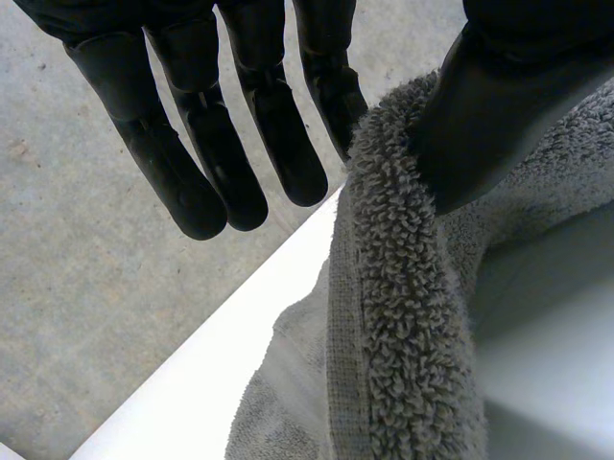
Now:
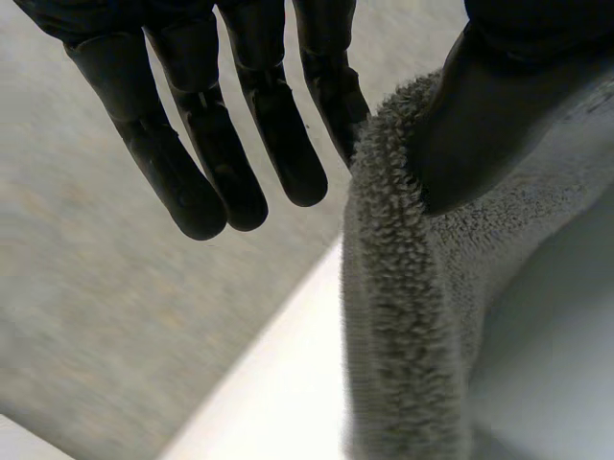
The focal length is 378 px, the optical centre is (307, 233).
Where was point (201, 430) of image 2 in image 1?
[131, 412]
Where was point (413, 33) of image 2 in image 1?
[396, 30]
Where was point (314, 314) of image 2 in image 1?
[261, 298]
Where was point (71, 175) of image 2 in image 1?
[19, 132]
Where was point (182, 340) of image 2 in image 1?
[124, 317]
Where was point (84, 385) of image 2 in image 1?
[10, 355]
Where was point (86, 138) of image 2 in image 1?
[40, 95]
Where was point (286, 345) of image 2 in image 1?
[228, 328]
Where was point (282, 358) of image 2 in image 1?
[222, 341]
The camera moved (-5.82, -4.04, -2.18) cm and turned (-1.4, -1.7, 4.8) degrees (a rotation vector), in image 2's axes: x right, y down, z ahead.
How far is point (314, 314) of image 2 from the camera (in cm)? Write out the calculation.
In image 1: (261, 298)
Lens distortion: small
Corrected for the turn = (261, 298) rotated by (1.4, 1.7, -4.8) degrees = (278, 291)
Shift in x = 278 - 314 = -36 px
Pixels from centre = 278 - 307 = -29 px
Depth = (focal length * move right - pixels from centre * move ahead) / shift = (378 * (-5.82) - (-29) * (-2.18)) / (-36) = (-2199.96 - 63.22) / (-36) = -2263.18 / (-36) = 62.9 cm
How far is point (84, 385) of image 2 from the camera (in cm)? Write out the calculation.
In image 1: (10, 355)
Lens distortion: small
Corrected for the turn = (10, 355) rotated by (1.4, 1.7, -4.8) degrees = (40, 365)
Shift in x = 40 - 84 = -44 px
Pixels from centre = 40 - 307 = -267 px
Depth = (focal length * move right - pixels from centre * move ahead) / shift = (378 * (-5.82) - (-267) * (-2.18)) / (-44) = (-2199.96 - 582.06) / (-44) = -2782.02 / (-44) = 63.2 cm
